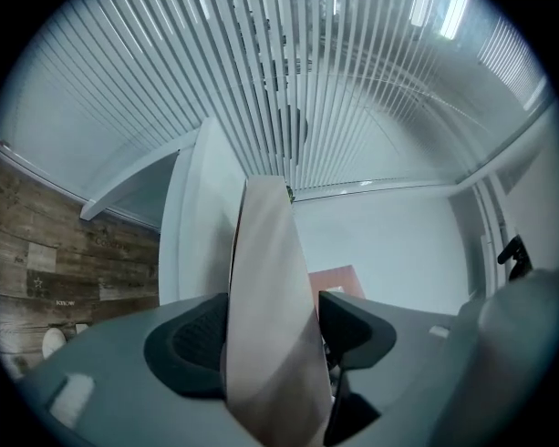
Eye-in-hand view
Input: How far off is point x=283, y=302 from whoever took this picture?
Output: Approximately 3.2 inches
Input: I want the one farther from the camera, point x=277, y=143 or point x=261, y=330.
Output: Point x=277, y=143
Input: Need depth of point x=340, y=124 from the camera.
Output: Approximately 12.6 inches
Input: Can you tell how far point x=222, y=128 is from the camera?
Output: Approximately 11.0 inches
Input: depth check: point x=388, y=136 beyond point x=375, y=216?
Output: No
